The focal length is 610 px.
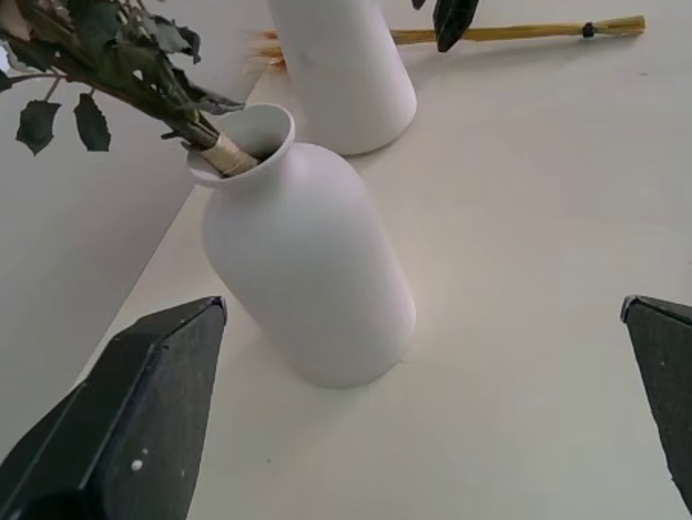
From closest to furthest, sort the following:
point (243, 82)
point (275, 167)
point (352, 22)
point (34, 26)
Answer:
point (34, 26), point (275, 167), point (352, 22), point (243, 82)

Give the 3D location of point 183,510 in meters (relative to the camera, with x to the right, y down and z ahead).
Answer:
(-0.021, 0.033, 0.079)

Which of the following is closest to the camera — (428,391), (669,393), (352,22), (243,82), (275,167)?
(669,393)

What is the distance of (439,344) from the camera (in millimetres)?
314

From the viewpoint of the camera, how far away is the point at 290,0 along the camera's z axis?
0.35m

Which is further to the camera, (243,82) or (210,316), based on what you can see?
(243,82)

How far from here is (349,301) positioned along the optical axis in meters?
0.27

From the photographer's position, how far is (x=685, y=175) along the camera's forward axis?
32.8 centimetres

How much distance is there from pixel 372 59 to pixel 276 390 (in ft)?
0.70

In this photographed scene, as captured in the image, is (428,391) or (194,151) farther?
(428,391)

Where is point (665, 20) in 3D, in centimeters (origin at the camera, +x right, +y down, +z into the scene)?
(22.1, -16.6, 41.3)

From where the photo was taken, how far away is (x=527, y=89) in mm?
413

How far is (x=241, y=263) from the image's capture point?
24.9 cm

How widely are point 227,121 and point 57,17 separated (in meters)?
0.08

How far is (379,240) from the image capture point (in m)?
0.29

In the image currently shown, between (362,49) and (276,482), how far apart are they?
258 mm

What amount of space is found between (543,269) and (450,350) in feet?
0.22

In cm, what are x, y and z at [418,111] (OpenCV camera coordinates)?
(5.2, -10.7, 43.7)

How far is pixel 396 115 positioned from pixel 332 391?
19.8cm

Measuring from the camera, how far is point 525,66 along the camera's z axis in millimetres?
428

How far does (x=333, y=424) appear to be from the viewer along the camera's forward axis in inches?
12.05

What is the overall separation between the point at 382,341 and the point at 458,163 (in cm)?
14.7
